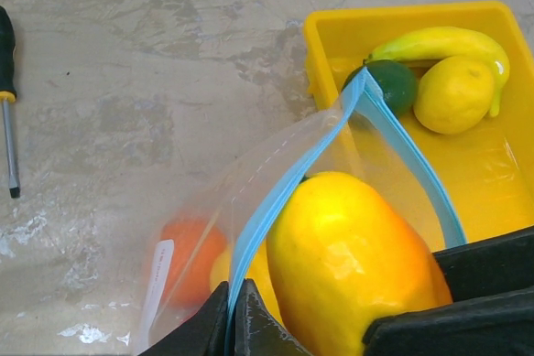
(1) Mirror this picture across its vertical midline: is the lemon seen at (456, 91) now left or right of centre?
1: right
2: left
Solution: 2: left
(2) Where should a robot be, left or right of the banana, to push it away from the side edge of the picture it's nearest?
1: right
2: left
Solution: 1: right
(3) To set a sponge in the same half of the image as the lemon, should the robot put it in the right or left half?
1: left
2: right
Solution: 2: right
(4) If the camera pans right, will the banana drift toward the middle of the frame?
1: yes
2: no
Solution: 1: yes
